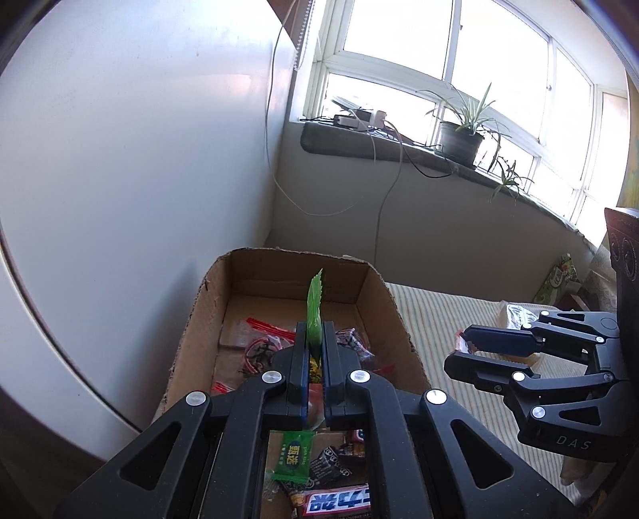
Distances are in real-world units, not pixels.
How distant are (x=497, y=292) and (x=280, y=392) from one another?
3.282ft

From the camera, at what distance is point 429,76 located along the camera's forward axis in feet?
3.13

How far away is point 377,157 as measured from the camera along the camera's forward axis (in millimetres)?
565

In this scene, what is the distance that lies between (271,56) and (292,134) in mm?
267

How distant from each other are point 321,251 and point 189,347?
1.911 feet

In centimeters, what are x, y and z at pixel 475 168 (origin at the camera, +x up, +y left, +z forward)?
(28.8, -47.9, 57.7)

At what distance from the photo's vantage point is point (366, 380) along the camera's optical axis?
7.5 centimetres

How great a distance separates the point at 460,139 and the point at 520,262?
0.53 m

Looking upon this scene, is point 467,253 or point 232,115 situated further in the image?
point 467,253

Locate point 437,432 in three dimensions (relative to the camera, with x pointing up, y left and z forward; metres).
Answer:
(-0.046, -0.034, 0.050)

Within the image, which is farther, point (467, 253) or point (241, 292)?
point (467, 253)

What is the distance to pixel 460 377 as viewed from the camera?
0.11m

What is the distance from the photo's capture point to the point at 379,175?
590mm

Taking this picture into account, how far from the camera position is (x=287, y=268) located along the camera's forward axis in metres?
0.27

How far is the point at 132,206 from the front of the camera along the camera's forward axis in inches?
4.82

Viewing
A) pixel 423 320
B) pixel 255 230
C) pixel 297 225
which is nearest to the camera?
pixel 423 320

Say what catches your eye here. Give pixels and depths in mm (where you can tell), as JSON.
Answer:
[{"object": "thin green snack packet", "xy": [314, 313]}, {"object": "potted plant", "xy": [459, 143], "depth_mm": 553}, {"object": "open cardboard box", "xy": [375, 287], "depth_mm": 255}]

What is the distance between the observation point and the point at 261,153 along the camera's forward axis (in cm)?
41.5
